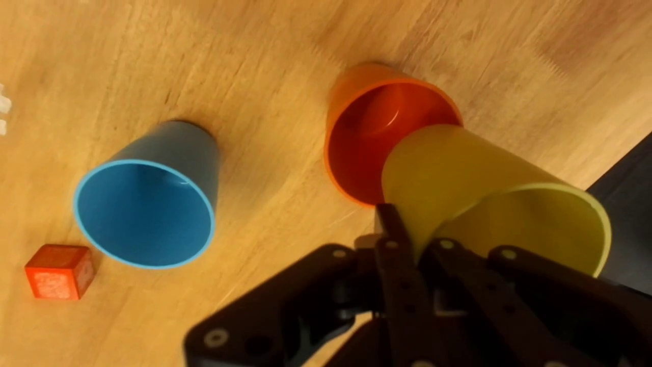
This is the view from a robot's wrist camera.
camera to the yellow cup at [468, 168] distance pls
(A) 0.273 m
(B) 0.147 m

(B)

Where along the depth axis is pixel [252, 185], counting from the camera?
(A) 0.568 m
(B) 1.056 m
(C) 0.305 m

(C)

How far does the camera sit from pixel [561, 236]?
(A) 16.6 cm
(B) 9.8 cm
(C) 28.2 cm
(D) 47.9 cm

(A)

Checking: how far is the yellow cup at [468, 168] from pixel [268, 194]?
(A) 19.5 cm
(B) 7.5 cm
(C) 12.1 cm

(A)

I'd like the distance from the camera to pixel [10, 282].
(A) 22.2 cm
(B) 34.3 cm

(B)

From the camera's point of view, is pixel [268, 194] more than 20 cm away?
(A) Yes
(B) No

(A)

